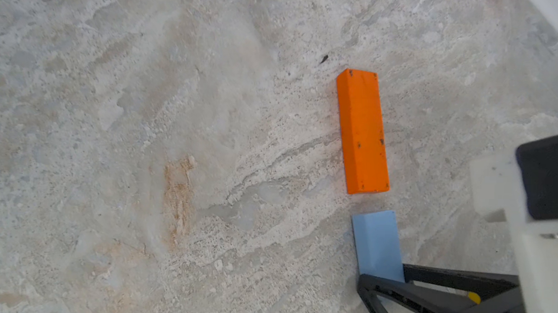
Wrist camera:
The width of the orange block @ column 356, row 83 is 0.032 metres.
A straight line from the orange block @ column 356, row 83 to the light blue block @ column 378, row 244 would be 0.114 metres long.
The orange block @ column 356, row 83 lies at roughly 0.234 metres from the camera.
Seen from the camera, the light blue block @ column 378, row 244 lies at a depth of 0.222 metres.
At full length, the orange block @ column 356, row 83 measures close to 0.088 metres.
